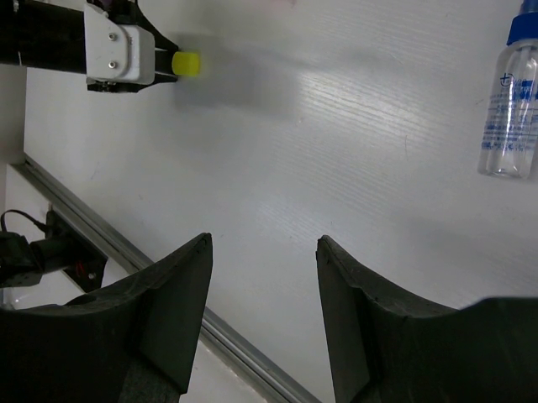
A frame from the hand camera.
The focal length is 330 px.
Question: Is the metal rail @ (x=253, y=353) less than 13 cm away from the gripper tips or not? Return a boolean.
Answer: false

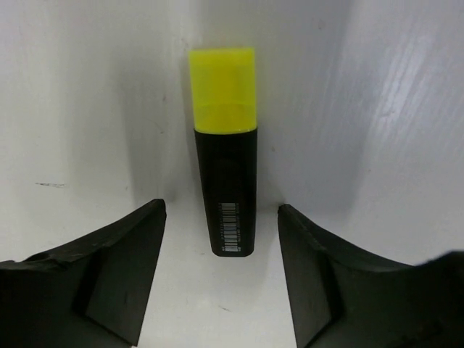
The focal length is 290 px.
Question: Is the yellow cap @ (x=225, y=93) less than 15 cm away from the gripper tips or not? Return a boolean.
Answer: true

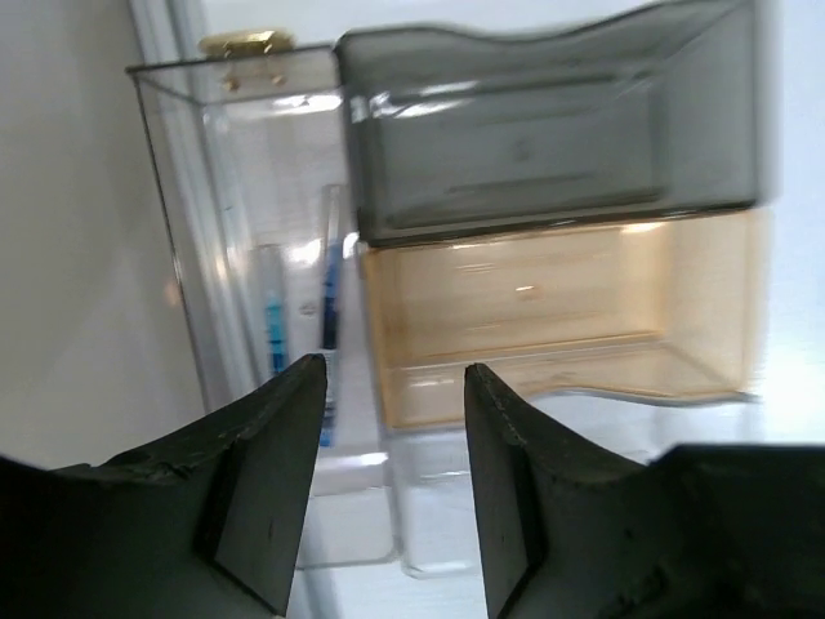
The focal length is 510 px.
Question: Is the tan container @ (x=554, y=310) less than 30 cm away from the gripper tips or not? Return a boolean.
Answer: true

